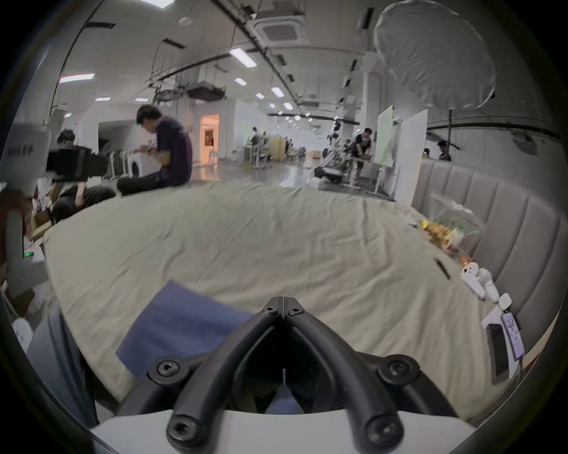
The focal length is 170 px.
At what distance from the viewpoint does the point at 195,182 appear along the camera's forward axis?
102.2cm

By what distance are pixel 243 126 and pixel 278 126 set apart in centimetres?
148.5

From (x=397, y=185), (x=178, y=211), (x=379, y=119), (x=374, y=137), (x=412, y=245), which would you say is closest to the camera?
(x=412, y=245)

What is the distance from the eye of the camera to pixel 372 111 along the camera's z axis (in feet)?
13.734

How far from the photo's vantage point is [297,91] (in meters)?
5.722

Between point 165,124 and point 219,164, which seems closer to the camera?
point 165,124

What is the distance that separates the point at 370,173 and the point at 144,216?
5.319 metres

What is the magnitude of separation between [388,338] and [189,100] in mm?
8676

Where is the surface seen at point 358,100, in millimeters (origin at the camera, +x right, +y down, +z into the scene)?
(2958, -5096, 5046)

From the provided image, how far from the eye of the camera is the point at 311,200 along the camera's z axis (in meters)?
0.778

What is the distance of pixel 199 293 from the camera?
0.251 m

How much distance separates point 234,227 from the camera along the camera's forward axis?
1.577 feet

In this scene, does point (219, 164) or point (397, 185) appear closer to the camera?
point (397, 185)

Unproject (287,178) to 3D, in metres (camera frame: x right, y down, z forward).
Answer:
(0.067, -1.167, 3.945)

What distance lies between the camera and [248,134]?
20.941 ft

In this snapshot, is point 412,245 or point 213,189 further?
point 213,189

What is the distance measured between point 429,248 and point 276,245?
20.85 inches

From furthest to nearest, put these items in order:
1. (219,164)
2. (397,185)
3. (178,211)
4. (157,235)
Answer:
(219,164), (397,185), (178,211), (157,235)

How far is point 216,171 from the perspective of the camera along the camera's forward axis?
4638mm

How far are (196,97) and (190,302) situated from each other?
7.958 meters

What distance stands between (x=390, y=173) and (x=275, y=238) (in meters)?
3.906

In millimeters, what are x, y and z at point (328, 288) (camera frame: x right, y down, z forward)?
(82, 114, 294)

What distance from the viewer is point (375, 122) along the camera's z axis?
4301mm
